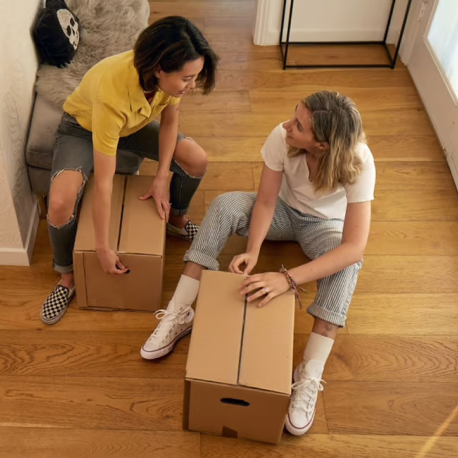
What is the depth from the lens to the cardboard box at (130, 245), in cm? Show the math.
Edge pixels: (118, 175), (118, 310)
Real size across the line of sight ≈ 39.3 cm
Apparent size = 310 - 175 = 135 px
Focal length ≈ 560 px
Depth = focal length · real size / apparent size = 560 · 39.3 / 135 = 163.0 cm
